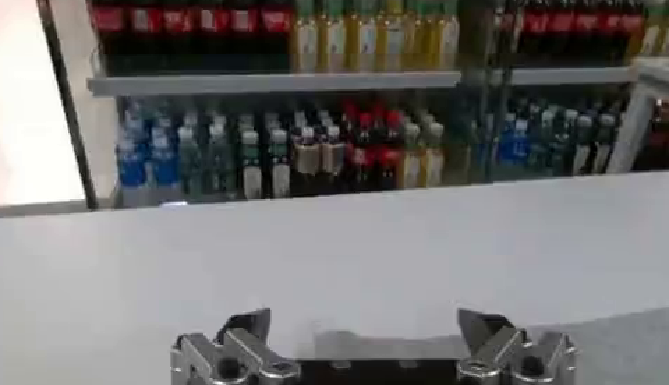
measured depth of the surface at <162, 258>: 1 foot
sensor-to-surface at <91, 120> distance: 4 feet
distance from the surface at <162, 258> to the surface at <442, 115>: 4 feet
